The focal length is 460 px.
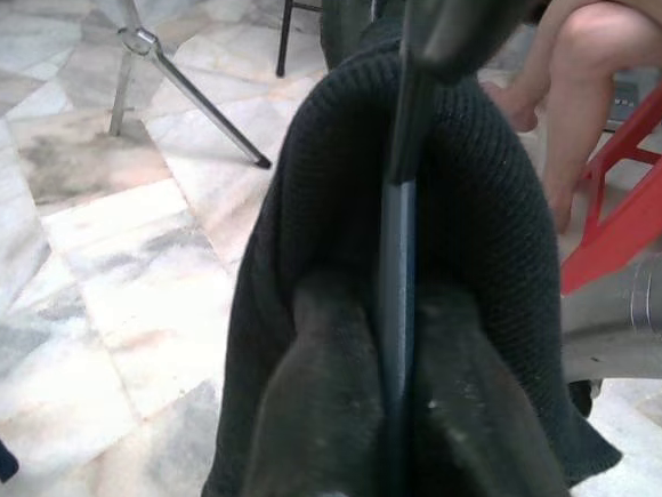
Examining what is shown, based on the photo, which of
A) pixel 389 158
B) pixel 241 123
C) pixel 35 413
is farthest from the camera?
pixel 241 123

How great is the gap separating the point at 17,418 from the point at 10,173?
626mm

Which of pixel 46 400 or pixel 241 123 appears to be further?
pixel 241 123

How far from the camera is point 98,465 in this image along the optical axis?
0.786 m

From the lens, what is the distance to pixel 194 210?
1065 millimetres

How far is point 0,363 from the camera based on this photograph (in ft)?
2.909

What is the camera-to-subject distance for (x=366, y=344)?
64mm

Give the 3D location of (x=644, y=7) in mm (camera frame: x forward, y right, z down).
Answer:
(630, 437, -337)

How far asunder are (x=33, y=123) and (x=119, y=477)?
0.954 meters

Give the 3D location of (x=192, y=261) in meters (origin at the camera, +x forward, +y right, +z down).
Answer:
(0.996, -0.299, 0.028)

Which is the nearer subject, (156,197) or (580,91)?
(580,91)

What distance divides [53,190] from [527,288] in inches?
49.38

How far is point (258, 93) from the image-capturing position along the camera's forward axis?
4.175 ft

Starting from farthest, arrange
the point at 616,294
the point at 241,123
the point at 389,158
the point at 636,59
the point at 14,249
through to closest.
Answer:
1. the point at 241,123
2. the point at 14,249
3. the point at 636,59
4. the point at 616,294
5. the point at 389,158

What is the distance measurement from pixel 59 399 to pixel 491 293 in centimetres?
96.8

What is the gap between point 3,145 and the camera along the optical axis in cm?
119.2

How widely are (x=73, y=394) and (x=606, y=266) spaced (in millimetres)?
1030

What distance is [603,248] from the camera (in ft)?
2.704

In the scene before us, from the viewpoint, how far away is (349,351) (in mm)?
62

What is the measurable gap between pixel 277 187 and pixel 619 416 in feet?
3.168

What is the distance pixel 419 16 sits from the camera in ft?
0.214

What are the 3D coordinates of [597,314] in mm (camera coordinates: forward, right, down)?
(390, 232, 58)
